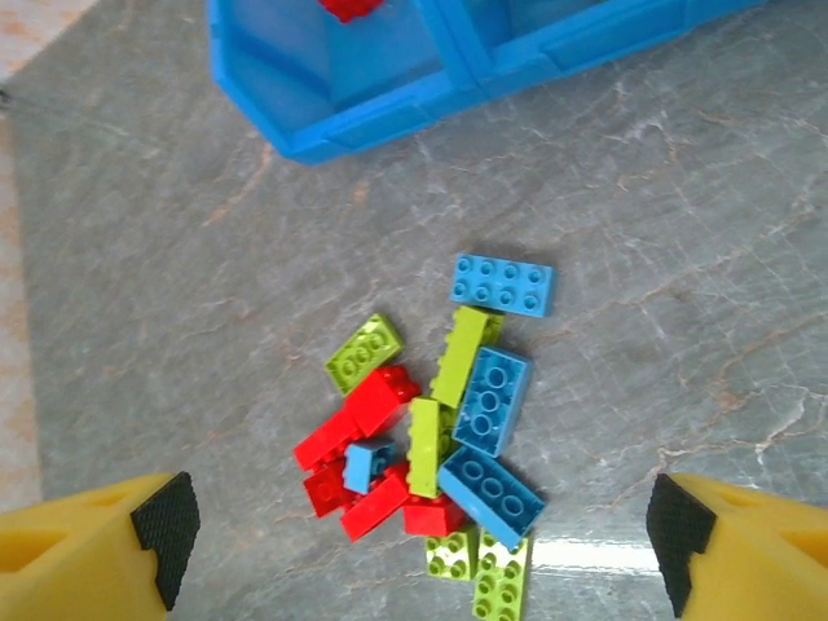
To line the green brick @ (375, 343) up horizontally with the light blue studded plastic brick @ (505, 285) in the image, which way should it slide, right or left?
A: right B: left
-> A
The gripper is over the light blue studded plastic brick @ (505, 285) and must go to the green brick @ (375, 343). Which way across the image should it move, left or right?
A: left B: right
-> A
